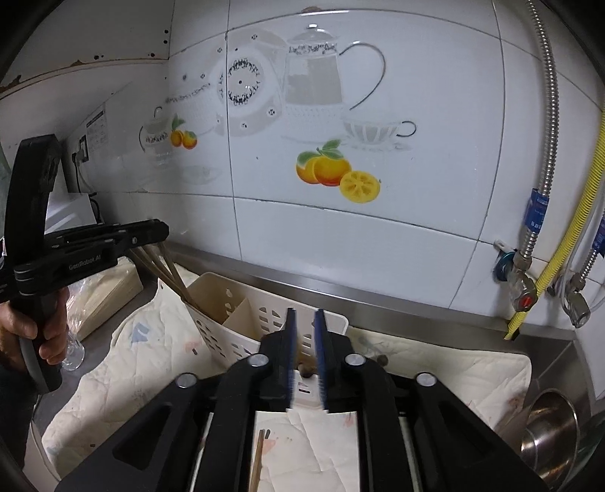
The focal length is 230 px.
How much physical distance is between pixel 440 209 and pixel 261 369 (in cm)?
24.1

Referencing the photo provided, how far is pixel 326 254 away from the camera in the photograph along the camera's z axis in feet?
1.016

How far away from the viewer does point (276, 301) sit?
0.874 feet

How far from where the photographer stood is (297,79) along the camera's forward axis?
20.2 centimetres

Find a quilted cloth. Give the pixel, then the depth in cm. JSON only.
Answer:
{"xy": [125, 363], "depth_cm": 29.2}

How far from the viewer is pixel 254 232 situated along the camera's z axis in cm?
33.7

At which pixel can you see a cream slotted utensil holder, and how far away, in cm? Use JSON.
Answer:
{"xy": [242, 325], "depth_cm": 28.8}

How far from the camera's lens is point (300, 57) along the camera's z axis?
0.185 meters

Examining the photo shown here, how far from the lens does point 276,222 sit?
1.027 ft

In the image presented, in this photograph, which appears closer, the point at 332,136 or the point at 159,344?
the point at 332,136

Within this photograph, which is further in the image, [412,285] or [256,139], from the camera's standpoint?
[412,285]

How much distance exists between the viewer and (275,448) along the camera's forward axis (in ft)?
0.721

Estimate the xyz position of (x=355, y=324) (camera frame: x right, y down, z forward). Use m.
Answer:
(0.076, 0.096, 0.318)

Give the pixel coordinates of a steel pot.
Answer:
(548, 435)

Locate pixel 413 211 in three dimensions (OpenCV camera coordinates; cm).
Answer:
(12.5, -5.1, 23.6)

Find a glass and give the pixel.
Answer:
[74, 352]

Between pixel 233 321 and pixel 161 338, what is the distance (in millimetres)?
198

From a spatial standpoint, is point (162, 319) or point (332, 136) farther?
point (162, 319)

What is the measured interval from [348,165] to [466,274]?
0.659 feet

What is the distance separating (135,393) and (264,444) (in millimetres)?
221

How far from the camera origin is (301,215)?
11.59 inches
